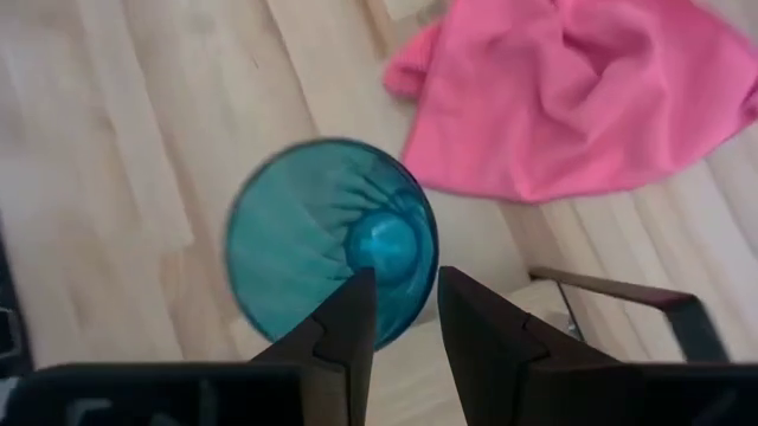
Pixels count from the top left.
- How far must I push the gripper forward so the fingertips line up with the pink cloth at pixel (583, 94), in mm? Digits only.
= 183
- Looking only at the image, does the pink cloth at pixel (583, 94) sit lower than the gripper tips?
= no
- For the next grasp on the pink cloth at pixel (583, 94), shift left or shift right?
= right
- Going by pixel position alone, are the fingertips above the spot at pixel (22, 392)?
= yes
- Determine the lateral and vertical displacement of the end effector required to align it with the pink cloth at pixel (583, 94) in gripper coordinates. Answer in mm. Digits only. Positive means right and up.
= (134, 42)
